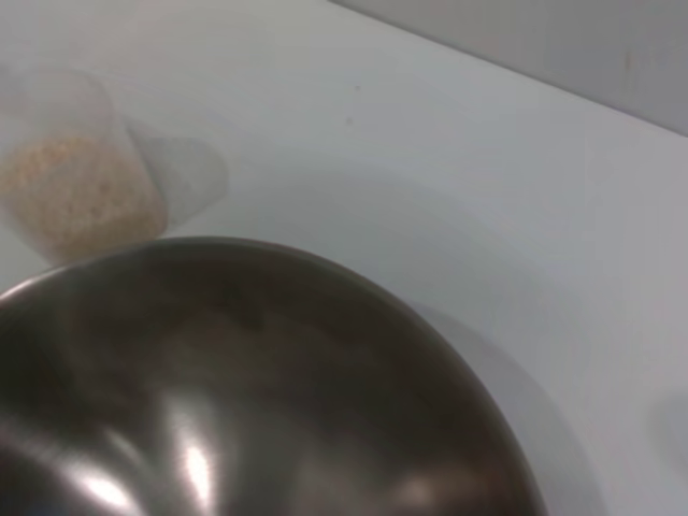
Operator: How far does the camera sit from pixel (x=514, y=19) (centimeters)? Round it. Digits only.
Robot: 35
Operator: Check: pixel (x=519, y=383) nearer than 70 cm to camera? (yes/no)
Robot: Yes.
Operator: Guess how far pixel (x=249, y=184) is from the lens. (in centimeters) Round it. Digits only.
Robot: 34
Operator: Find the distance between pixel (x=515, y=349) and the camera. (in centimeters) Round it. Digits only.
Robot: 28
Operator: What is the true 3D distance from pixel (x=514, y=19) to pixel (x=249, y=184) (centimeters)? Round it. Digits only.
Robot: 17
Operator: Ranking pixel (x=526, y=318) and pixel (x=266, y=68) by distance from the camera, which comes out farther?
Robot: pixel (x=266, y=68)
